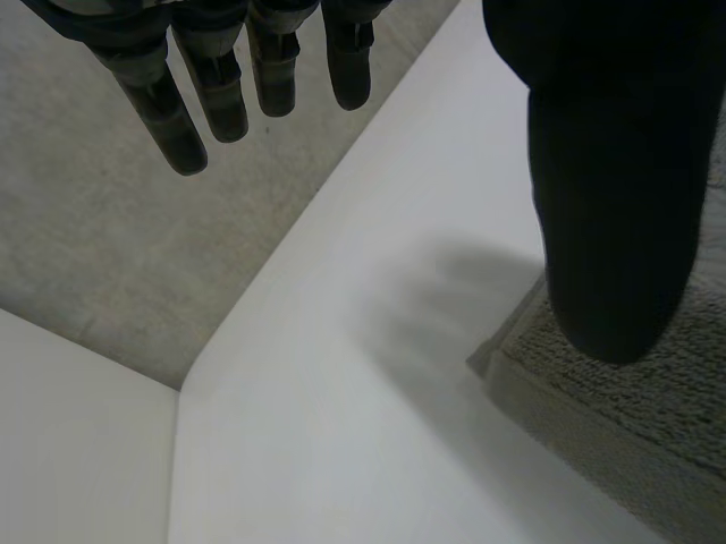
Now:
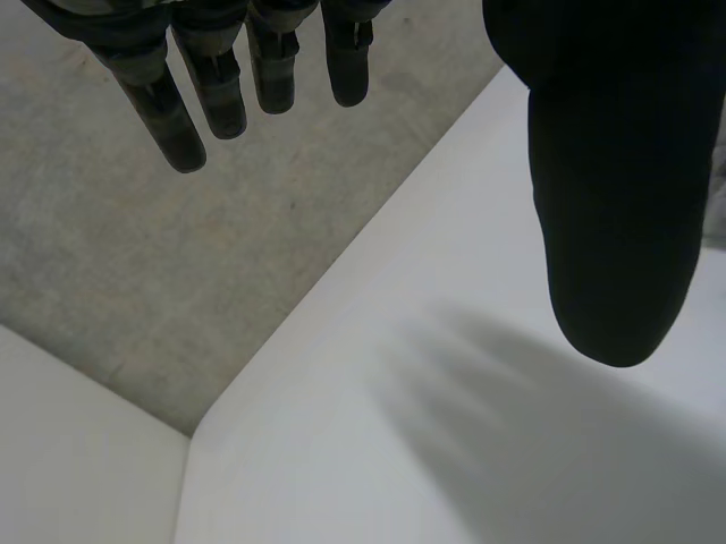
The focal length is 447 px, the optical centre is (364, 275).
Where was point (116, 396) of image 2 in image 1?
[91, 352]
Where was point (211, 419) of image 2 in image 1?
[199, 369]
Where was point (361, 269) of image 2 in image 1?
[350, 193]
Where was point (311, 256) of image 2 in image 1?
[292, 187]
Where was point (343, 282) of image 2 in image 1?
[331, 210]
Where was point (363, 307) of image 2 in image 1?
[358, 231]
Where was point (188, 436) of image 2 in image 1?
[177, 389]
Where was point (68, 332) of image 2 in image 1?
[27, 287]
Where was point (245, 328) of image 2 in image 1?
[226, 270]
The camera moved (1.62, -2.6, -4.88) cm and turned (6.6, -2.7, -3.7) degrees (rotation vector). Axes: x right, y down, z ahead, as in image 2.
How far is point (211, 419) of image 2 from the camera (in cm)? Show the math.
In image 1: (199, 369)
Lens distortion: small
With the camera's turn undone = (199, 369) rotated by (-6.6, 2.7, 3.7) degrees = (211, 412)
Shift in y = 412 - 419 = -7 px, too small to triangulate
Estimated depth ≈ 61.8 cm
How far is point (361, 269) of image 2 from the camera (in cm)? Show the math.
In image 1: (350, 193)
Lens distortion: small
With the camera's turn undone = (350, 193) rotated by (-6.6, 2.7, 3.7) degrees = (375, 245)
Shift in y = 245 - 269 = -24 px
Pixels from centre = 245 - 275 = -30 px
Depth = (focal length * move down - pixels from centre * move ahead) / shift = (447 * (-2.6) - (-30) * (-4.88)) / (-24) = (-1162.2 - 146.4) / (-24) = -1308.6 / (-24) = 54.5 cm
